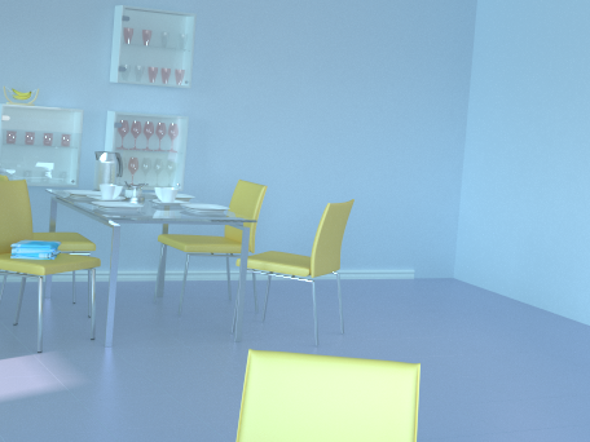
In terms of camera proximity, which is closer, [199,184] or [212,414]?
[212,414]

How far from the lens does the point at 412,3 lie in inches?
303

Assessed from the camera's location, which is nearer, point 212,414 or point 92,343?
point 212,414

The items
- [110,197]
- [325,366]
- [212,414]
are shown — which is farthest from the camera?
[110,197]

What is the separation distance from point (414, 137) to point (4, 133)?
2.75 meters

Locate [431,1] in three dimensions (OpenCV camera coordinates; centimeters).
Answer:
(93, -150, 775)

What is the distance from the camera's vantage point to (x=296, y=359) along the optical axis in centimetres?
231

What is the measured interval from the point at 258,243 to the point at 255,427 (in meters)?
5.17

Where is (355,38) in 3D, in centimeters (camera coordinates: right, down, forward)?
(40, -121, 754)

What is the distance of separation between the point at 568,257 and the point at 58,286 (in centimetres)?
300

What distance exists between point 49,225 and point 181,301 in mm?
850

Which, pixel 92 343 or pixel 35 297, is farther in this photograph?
pixel 35 297

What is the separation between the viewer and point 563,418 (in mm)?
4597

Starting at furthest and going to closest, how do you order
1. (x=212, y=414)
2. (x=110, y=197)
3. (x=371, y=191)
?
(x=371, y=191) > (x=110, y=197) > (x=212, y=414)

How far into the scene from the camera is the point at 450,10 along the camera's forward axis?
25.7ft

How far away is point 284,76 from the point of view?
7.36 metres

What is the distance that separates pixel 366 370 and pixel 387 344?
11.5 ft

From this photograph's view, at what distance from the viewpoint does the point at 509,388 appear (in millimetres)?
5032

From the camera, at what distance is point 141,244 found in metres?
7.11

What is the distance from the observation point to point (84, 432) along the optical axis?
160 inches

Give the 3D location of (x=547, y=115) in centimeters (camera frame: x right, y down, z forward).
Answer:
(159, -66, 708)

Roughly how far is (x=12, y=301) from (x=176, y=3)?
80.6 inches

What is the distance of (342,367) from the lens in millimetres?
2302
